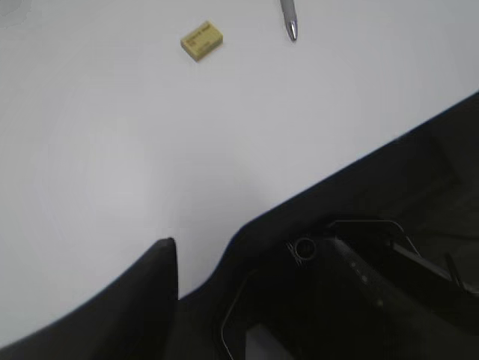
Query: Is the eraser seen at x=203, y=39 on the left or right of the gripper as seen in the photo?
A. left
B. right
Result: A. left
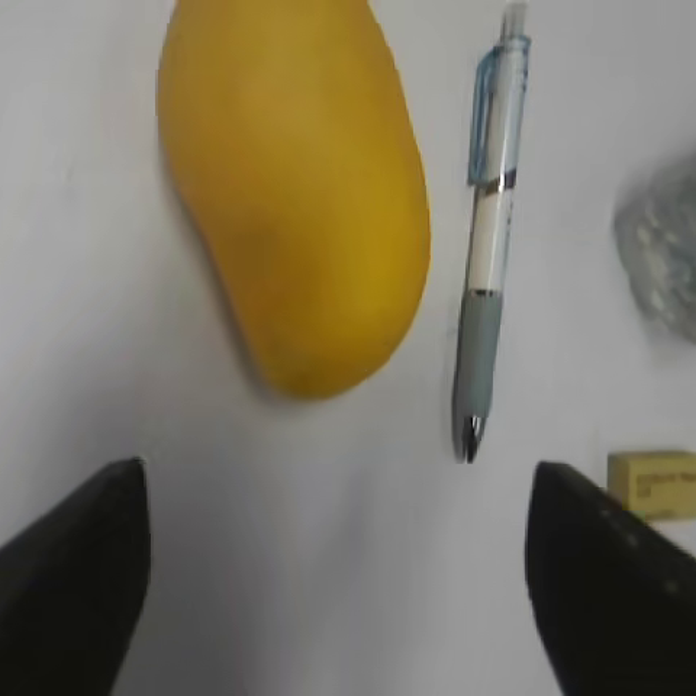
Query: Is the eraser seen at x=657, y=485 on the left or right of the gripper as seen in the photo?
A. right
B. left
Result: A. right
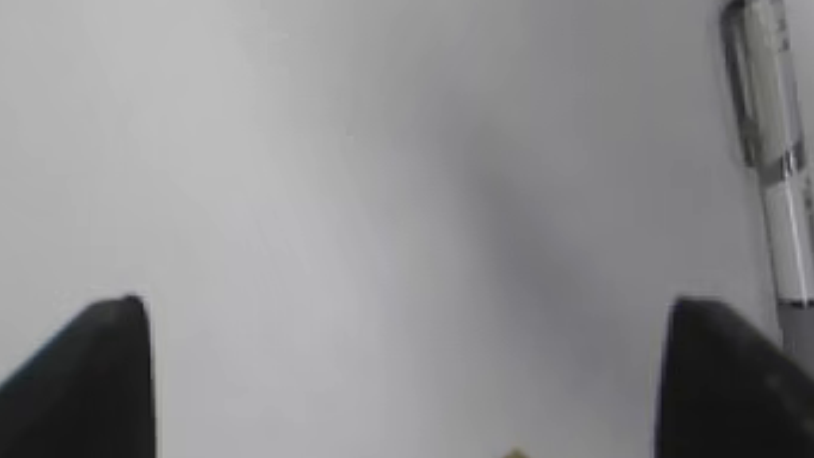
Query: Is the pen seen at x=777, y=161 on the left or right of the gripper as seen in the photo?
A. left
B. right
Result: B. right
